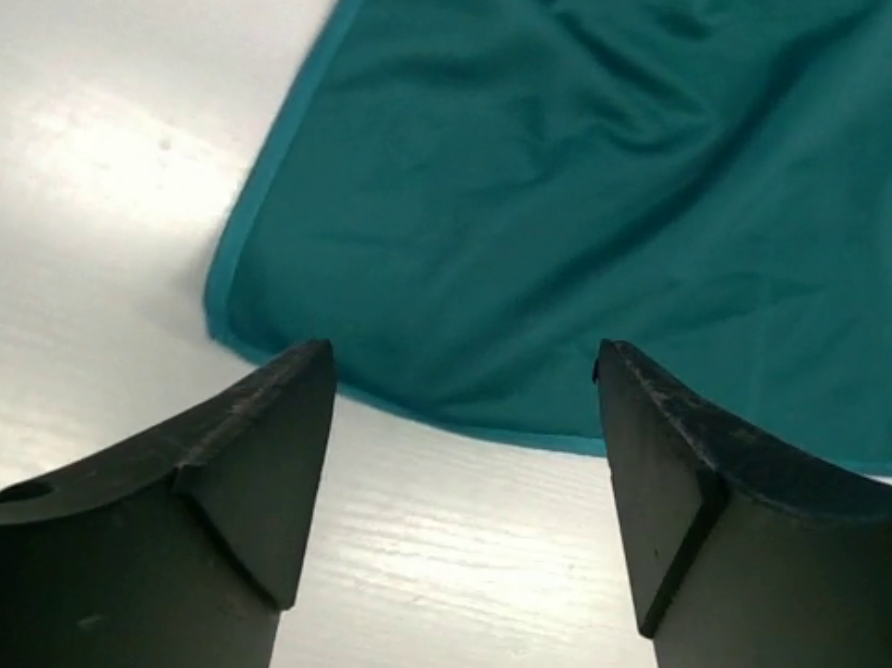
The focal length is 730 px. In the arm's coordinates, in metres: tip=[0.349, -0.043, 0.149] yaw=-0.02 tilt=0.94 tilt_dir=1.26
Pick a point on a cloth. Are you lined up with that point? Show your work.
Cloth: at (707, 93)
Spot straight below the gripper: (344, 316)
Offset right in the image ≈ 0.165 m
Offset up in the image ≈ 0.099 m
Image right, in the arm's axes = (cos(yaw), sin(yaw)) = (cos(-0.02), sin(-0.02)) = (1.000, -0.020)
Image up, in the arm's axes = (-sin(yaw), cos(yaw)) = (0.020, 1.000)
Move = offset right * image right + offset up * image up = 0.165 * (1.000, -0.020) + 0.099 * (0.020, 1.000) = (0.167, 0.096) m
Target = tip + move = (0.349, -0.043) + (0.167, 0.096) = (0.516, 0.053) m
Length of the move = sqrt(0.167^2 + 0.096^2) = 0.193 m
Lined up (within 0.02 m)? 0.193 >= 0.02, so no
